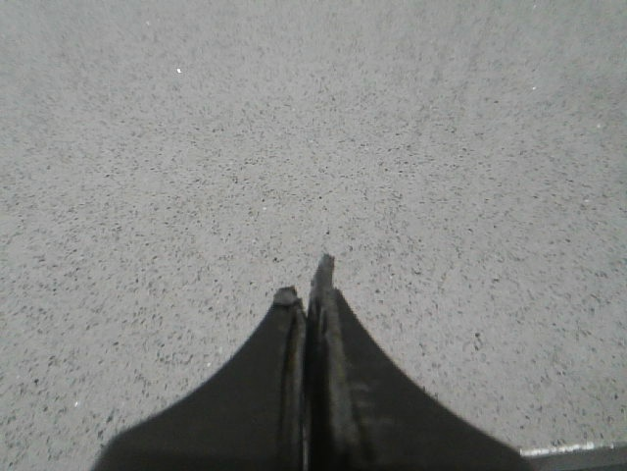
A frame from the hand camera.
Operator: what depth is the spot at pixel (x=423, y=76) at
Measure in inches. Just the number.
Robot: 17.6
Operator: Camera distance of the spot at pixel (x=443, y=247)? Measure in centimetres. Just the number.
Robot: 31.3
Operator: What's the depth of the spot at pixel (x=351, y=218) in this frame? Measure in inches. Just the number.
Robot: 13.1
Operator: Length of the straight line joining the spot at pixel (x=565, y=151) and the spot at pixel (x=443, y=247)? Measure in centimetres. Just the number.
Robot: 14.3
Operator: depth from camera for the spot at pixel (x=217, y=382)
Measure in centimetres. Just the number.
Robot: 7.6
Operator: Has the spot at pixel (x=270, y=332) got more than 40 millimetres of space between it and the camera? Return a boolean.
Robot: True
